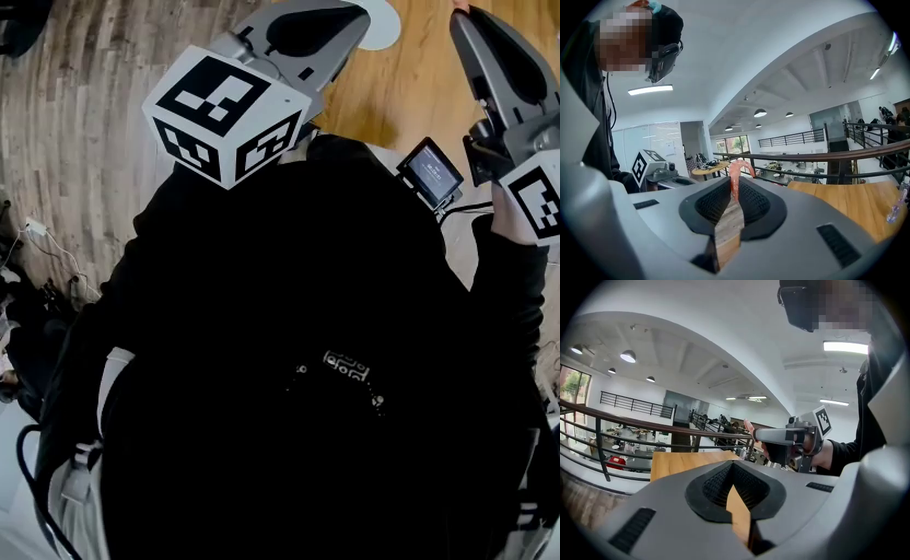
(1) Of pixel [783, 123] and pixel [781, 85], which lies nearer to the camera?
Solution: pixel [781, 85]
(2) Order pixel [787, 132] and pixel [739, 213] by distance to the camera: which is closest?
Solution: pixel [739, 213]
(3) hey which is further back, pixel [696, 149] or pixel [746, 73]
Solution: pixel [696, 149]
